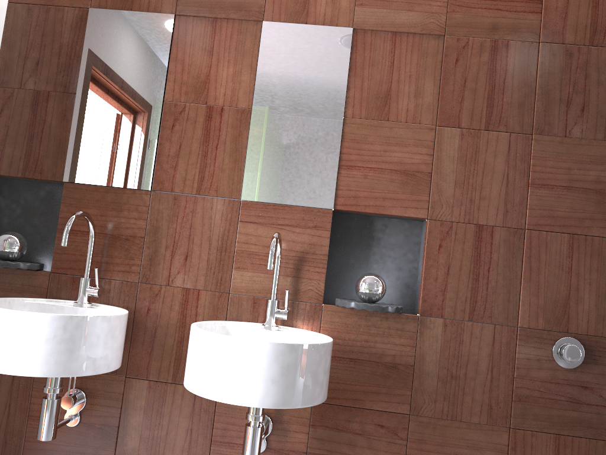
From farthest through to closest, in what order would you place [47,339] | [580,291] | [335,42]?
[335,42]
[580,291]
[47,339]

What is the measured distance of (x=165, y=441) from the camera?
1735mm

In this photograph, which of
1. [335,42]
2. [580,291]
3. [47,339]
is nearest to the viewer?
[47,339]

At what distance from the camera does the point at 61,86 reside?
187 centimetres

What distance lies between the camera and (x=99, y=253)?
71.1 inches

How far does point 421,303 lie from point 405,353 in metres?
0.17

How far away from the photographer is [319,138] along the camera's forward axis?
1787 millimetres

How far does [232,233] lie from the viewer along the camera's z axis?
1783 millimetres

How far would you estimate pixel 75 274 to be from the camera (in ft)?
5.93

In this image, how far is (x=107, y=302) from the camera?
5.87 ft

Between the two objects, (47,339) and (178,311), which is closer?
(47,339)

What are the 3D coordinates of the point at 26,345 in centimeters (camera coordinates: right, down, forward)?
(-72, 31, 138)

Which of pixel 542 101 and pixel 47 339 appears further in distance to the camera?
pixel 542 101

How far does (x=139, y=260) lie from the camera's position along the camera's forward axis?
180cm

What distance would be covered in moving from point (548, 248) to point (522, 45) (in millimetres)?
690

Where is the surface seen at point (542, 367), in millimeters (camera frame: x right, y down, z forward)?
(764, 444, 1672)

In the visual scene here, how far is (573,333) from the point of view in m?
1.68

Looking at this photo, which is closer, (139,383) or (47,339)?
(47,339)

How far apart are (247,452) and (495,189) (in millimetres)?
1138

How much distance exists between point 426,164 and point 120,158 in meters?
1.05

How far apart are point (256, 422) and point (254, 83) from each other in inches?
43.7

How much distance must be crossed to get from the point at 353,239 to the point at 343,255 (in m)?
0.07

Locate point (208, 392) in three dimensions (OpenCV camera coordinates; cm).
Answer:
(-24, 42, 135)
